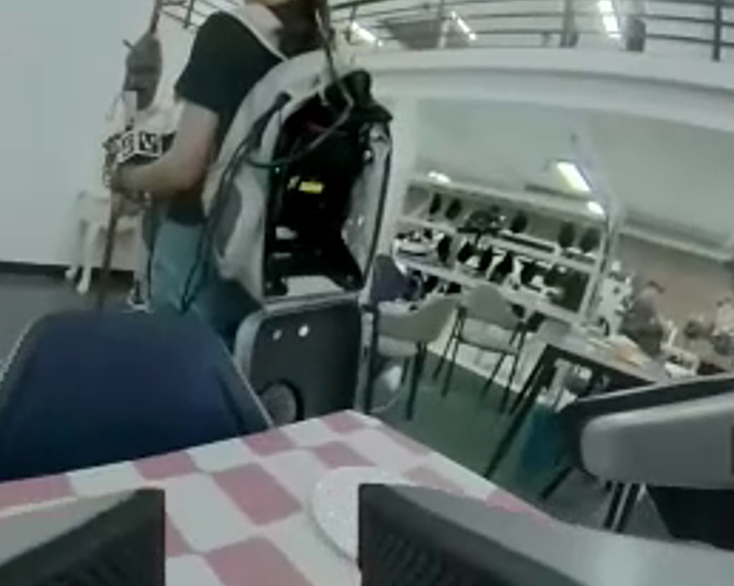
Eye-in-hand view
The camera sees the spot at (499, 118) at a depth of 4.38 metres.
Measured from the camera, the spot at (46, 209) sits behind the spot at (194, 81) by 1.88 metres.
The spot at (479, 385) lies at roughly 3.55 metres from the camera.
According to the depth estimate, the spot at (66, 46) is 2.30 metres from the camera.
